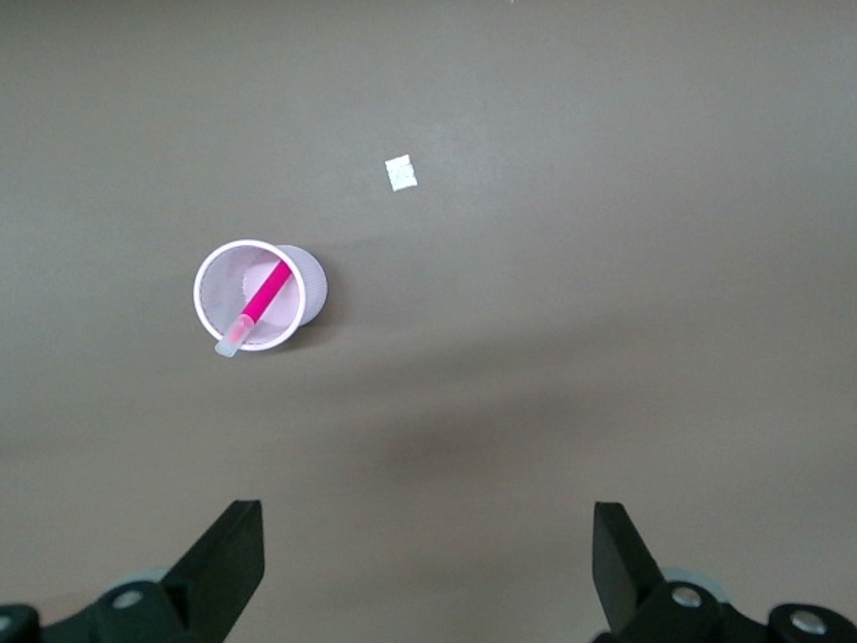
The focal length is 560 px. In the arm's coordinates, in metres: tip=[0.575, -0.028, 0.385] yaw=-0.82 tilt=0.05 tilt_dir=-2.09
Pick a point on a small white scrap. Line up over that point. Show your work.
Small white scrap: at (398, 167)
Going straight down, the gripper lands at: (450, 314)
Error right in the picture ≈ -0.045 m
Error up in the picture ≈ 0.141 m
Picture right, in the arm's axes = (cos(yaw), sin(yaw)) = (cos(-0.82), sin(-0.82)) = (0.682, -0.731)
Picture up, in the arm's axes = (-sin(yaw), cos(yaw)) = (0.731, 0.682)
Move = error right × picture right + error up × picture up = -0.045 × (0.682, -0.731) + 0.141 × (0.731, 0.682) = (0.072, 0.129) m
Target = tip + move = (0.575, -0.028) + (0.072, 0.129) = (0.647, 0.101) m
Length of the move = √(0.072² + 0.129²) = 0.148 m
Lined up to begin with (within 0.02 m)? 0.148 ≥ 0.02, so no
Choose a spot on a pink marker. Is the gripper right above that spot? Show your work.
Pink marker: at (235, 333)
Going straight down, the gripper lands at: (450, 314)
Error right in the picture ≈ -0.169 m
Error up in the picture ≈ 0.004 m
Picture right, in the arm's axes = (cos(yaw), sin(yaw)) = (cos(-0.82), sin(-0.82)) = (0.682, -0.731)
Picture up, in the arm's axes = (-sin(yaw), cos(yaw)) = (0.731, 0.682)
Move = error right × picture right + error up × picture up = -0.169 × (0.682, -0.731) + 0.004 × (0.731, 0.682) = (-0.112, 0.126) m
Target = tip + move = (0.575, -0.028) + (-0.112, 0.126) = (0.463, 0.098) m
Length of the move = √((-0.112)² + 0.126²) = 0.169 m
Lined up (within 0.02 m)? 0.169 ≥ 0.02, so no
